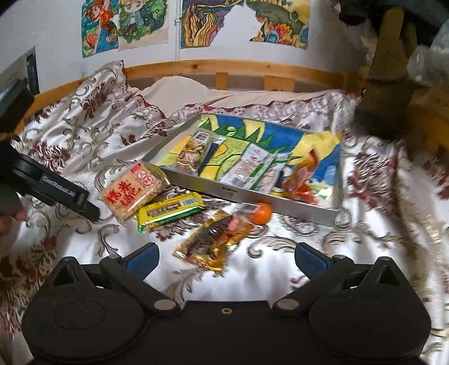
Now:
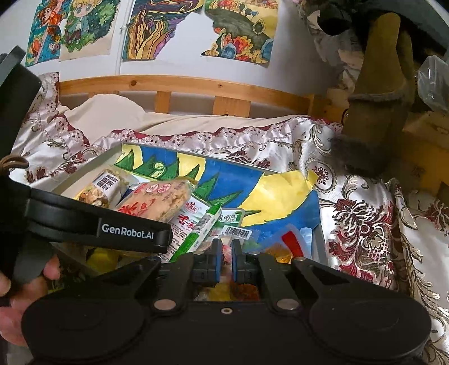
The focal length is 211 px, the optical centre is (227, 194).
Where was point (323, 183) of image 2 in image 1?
[349, 142]
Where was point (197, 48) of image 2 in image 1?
[244, 35]
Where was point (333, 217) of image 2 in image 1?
[352, 163]
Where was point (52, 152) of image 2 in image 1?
[137, 122]
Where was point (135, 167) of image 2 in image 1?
[213, 129]
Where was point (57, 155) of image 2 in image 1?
[141, 125]
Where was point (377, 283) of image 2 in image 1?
[380, 206]
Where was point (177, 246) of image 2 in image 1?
[251, 171]
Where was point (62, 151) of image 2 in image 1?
[145, 122]
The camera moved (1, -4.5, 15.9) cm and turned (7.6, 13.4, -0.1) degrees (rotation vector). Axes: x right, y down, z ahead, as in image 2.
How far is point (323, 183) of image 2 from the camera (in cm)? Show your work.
Match in image 1: (349, 142)
Lens distortion: too large to triangulate
Depth by eye: about 36.9 cm
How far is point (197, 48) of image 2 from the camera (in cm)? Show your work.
Match in image 1: (244, 35)
Lens distortion: too large to triangulate
Depth by eye: about 59.1 cm
